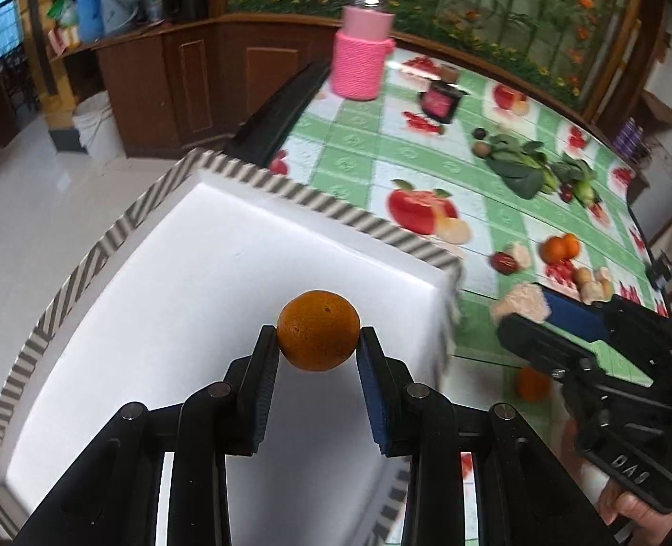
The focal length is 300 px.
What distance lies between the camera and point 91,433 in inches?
4.37

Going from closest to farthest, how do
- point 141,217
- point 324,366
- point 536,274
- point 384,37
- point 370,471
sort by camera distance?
point 324,366 < point 370,471 < point 141,217 < point 536,274 < point 384,37

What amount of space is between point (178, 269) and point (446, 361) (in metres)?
0.187

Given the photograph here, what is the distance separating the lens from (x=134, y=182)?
3.921 feet

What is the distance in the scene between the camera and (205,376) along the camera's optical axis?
15.4cm

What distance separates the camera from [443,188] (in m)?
0.303

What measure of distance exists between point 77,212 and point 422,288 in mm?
1634

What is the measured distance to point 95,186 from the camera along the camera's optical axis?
1.142m

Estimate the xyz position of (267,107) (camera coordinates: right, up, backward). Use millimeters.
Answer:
(-90, 222, -344)

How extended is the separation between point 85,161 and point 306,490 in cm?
204.6

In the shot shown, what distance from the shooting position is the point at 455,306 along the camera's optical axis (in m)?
0.187

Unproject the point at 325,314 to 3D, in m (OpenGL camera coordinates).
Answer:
(-0.004, -0.015, -0.108)

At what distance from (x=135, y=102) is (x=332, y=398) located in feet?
5.057

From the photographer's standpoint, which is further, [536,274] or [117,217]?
[117,217]

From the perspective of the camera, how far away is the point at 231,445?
0.212 ft

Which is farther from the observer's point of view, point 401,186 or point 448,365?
point 401,186

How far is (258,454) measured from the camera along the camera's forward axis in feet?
0.453

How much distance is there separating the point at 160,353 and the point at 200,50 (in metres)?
1.337

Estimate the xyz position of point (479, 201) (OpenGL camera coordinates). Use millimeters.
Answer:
(166, 80, -305)

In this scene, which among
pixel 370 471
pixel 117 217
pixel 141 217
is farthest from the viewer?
pixel 117 217

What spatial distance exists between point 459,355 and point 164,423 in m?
0.198

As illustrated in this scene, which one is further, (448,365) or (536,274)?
(536,274)

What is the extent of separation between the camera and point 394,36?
33.10 inches
